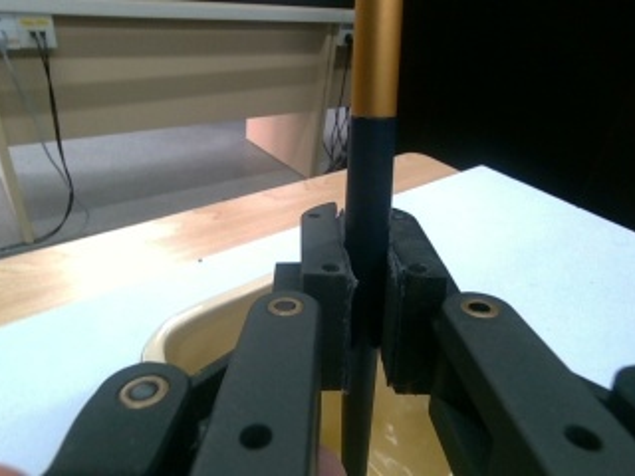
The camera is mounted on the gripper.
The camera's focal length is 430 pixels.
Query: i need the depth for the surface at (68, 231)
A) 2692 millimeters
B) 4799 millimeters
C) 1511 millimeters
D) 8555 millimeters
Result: C
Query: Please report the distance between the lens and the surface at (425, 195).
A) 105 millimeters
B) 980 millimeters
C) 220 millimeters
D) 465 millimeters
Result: D
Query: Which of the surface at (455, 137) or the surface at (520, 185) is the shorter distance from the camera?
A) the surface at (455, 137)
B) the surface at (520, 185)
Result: B
